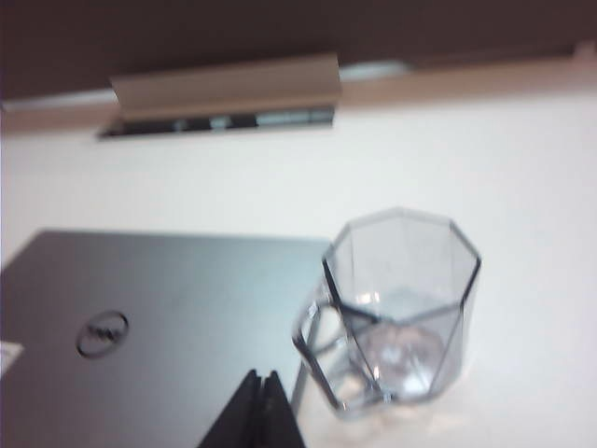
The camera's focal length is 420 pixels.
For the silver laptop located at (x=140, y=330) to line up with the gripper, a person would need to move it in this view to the right.
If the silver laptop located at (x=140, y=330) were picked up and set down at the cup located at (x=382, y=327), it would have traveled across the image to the right.
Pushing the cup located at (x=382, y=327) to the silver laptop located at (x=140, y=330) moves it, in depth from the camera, farther
